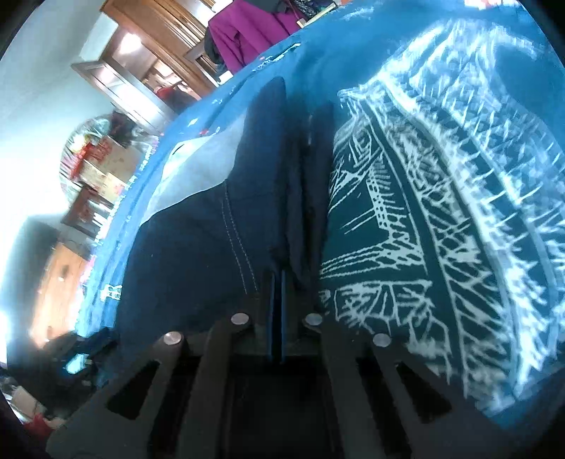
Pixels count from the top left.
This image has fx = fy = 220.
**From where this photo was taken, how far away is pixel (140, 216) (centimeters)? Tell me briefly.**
The depth of pixel (140, 216) is 41.9 centimeters.

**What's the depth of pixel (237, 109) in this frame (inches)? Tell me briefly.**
The camera sees pixel (237, 109) at a depth of 13.6 inches.

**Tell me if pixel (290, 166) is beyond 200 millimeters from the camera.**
No

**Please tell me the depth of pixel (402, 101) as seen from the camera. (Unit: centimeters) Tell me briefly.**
From the lens, pixel (402, 101) is about 12.1 centimeters away.

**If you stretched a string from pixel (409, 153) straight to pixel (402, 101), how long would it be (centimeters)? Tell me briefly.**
The real-world distance between pixel (409, 153) and pixel (402, 101) is approximately 5.7 centimeters.

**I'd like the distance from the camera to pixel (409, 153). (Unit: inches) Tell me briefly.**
In camera coordinates, pixel (409, 153) has a depth of 4.0 inches.

